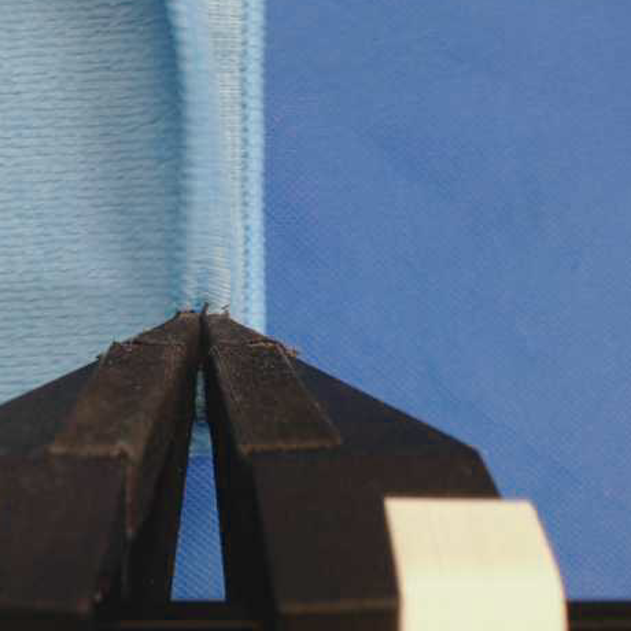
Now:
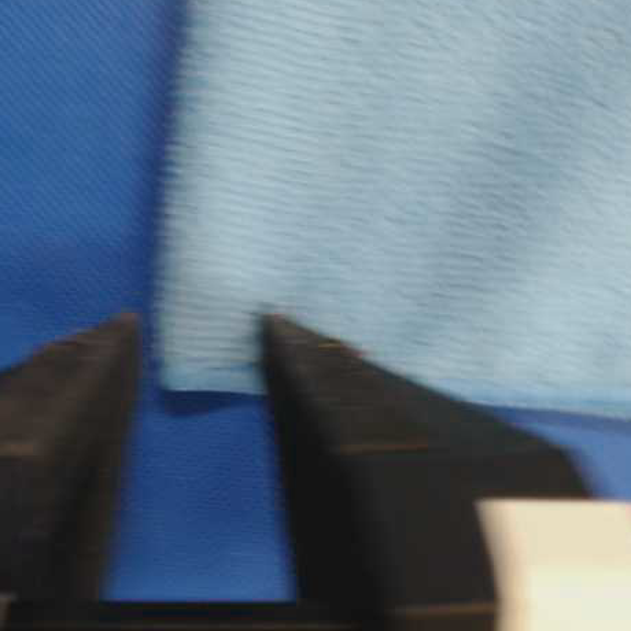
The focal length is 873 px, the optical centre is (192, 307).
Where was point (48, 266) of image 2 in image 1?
out of view
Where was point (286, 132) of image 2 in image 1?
out of view
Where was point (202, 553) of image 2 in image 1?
out of view
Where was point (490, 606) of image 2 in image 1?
on the gripper
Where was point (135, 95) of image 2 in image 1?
out of view
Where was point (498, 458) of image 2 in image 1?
on the gripper
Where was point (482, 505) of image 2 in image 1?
on the gripper
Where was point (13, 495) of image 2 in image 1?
on the gripper
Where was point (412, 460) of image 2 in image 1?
on the gripper
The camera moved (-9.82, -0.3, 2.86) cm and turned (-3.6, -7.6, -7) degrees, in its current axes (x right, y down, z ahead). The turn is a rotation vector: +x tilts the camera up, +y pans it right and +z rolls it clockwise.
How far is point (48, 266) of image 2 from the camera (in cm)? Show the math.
Match in image 1: out of view, so can't triangulate
Depth ~ 15.1 cm
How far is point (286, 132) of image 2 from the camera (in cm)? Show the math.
Match in image 1: out of view, so can't triangulate
Depth ~ 15.1 cm
